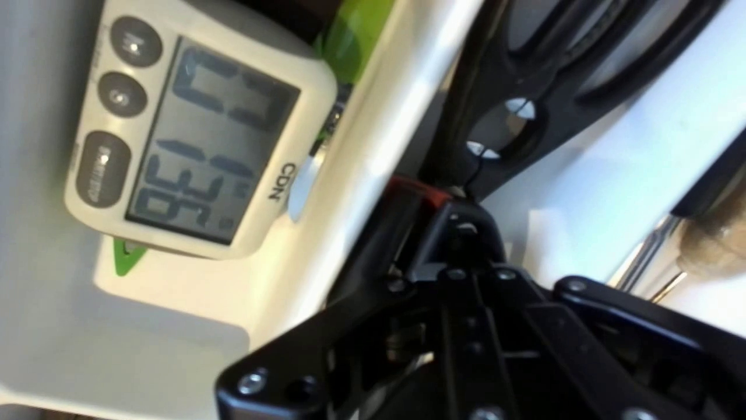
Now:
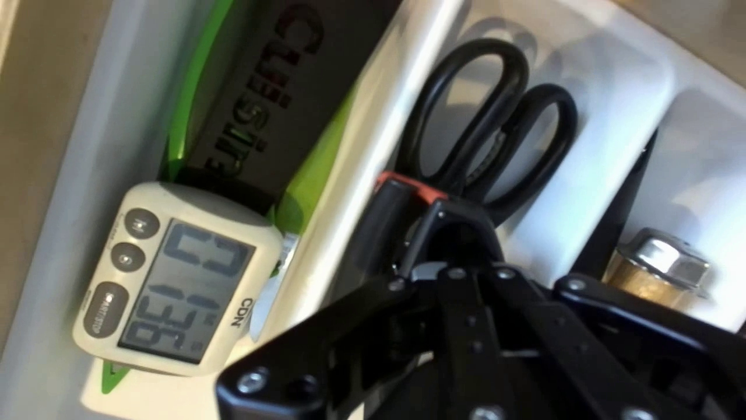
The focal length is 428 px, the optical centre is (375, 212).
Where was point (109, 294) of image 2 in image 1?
[104, 149]
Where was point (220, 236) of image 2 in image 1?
[250, 70]
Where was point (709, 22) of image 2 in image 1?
out of view
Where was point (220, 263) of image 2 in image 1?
[252, 112]
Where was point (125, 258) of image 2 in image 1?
[118, 96]
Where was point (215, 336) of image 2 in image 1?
[249, 212]
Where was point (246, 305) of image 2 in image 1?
[288, 173]
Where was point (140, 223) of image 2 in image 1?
[133, 41]
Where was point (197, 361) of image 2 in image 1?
[228, 242]
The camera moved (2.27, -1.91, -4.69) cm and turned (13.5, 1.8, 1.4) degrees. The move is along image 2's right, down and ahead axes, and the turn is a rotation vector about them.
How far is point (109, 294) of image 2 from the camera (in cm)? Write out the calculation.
Same point in image 1: (104, 149)
Lens distortion: small
Corrected for the turn = (104, 149) rotated by (-13.5, -1.8, -1.4) degrees = (86, 257)
Disparity in y = 257 - 294 = -37 px
Pixels from centre = 257 - 212 = 45 px
Depth = (focal length * move down - pixels from centre * move ahead) / disparity = (428 * (-1.91) - 45 * (-4.69)) / (-37) = (-817.48 - (-211.05)) / (-37) = -606.43 / (-37) = 16.4 cm
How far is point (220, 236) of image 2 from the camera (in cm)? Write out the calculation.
Same point in image 1: (250, 70)
Lens distortion: small
Corrected for the turn = (250, 70) rotated by (-13.5, -1.8, -1.4) degrees = (239, 178)
Disparity in y = 178 - 236 = -58 px
Pixels from centre = 178 - 212 = -34 px
Depth = (focal length * move down - pixels from centre * move ahead) / disparity = (428 * (-1.91) - (-34) * (-4.69)) / (-58) = (-817.48 - 159.46) / (-58) = -976.94 / (-58) = 16.8 cm
